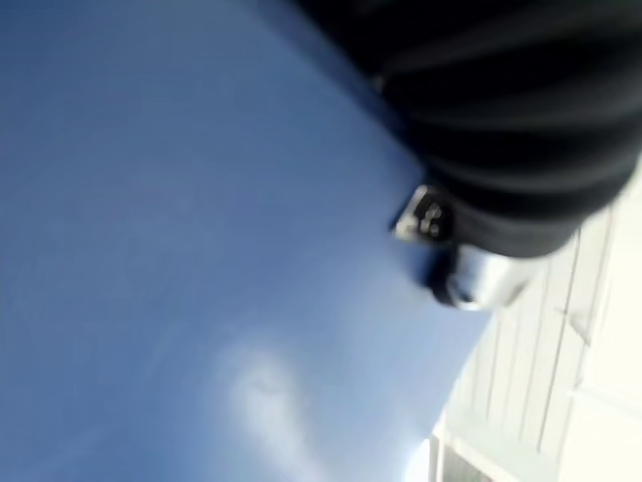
Q1. Please report the distance between the lens and pixel (515, 226). (in mm) Leave out the unit.
A1. 65

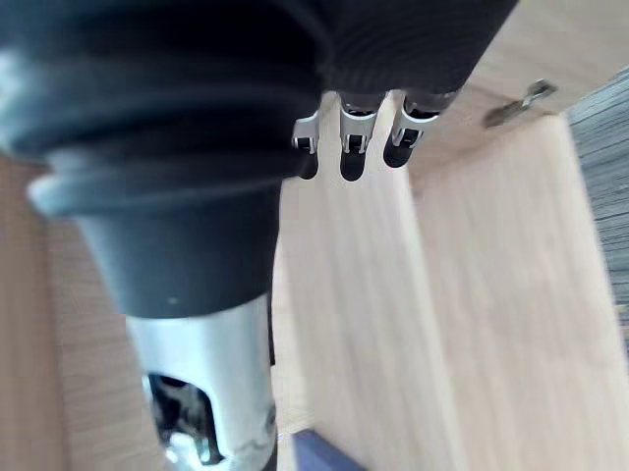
Q2. Please report the distance between the lens and pixel (562, 211). (in mm) Leave out the unit.
A2. 517

